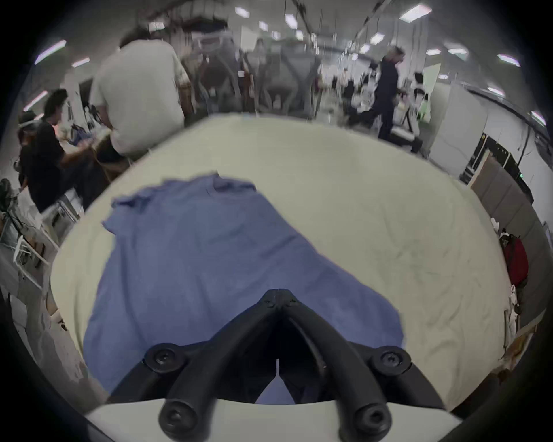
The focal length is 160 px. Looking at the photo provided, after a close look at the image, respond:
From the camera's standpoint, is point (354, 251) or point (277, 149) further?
point (277, 149)

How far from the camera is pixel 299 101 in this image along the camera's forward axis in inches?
39.46

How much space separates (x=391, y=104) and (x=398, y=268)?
12.331ft

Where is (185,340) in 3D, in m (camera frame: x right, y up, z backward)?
(-0.113, -0.147, -0.146)

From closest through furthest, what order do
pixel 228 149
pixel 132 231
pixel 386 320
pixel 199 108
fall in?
pixel 386 320 < pixel 132 231 < pixel 228 149 < pixel 199 108

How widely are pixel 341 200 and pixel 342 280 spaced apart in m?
0.196

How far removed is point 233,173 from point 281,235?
23.2 cm

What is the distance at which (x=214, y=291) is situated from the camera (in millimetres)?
192

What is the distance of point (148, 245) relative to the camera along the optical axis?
218 mm

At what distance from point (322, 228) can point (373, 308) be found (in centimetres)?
16.3

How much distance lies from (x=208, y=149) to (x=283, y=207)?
1.176 ft

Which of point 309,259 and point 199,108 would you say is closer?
point 309,259

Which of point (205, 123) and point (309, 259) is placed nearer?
point (309, 259)

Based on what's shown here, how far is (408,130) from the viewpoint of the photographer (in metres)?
2.017

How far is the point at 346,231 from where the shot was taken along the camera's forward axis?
29.1 cm

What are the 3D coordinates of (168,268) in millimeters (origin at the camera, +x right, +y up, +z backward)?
(-158, -68, -200)

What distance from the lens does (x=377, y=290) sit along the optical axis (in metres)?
0.215

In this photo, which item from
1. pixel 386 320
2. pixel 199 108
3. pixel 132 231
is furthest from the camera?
pixel 199 108

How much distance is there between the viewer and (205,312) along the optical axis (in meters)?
0.173

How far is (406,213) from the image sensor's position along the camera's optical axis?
34.6cm

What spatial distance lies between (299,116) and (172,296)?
4.437 ft

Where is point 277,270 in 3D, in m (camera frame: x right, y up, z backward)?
(0.001, -0.069, -0.222)

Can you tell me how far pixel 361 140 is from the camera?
66.4cm
